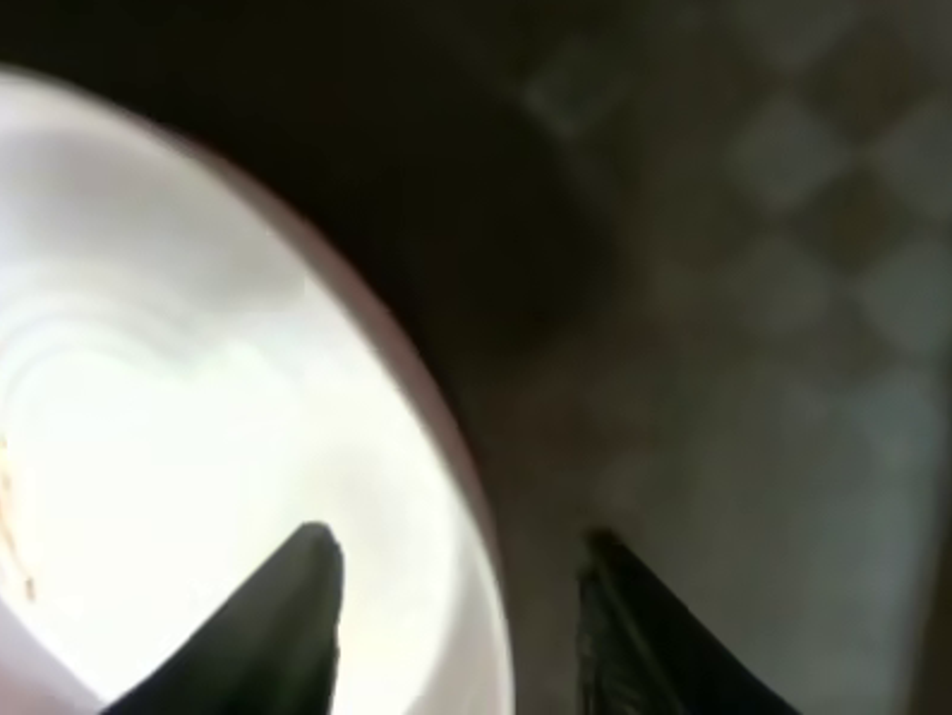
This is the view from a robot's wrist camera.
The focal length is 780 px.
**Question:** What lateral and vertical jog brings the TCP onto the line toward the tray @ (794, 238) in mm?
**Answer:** right by 47 mm, up by 32 mm

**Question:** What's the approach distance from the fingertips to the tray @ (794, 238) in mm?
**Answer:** 28 mm

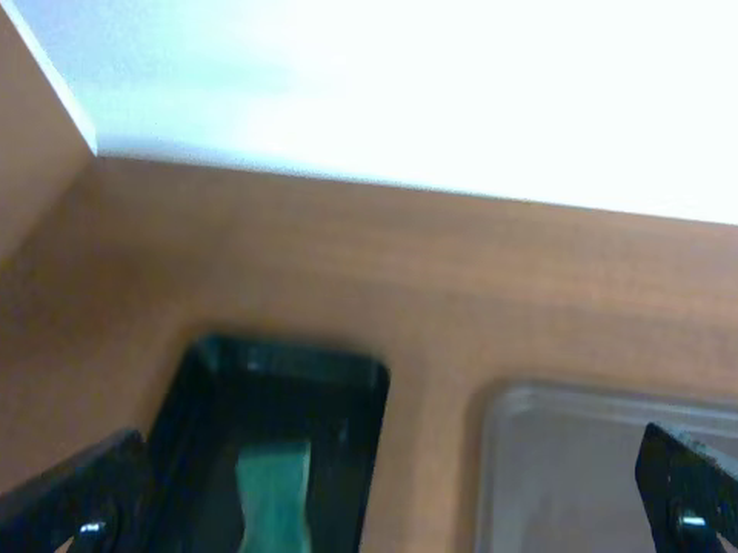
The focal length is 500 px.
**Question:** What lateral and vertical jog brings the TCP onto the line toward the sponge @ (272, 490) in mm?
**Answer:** left by 94 mm, down by 241 mm

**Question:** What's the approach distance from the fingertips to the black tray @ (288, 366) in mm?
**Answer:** 312 mm

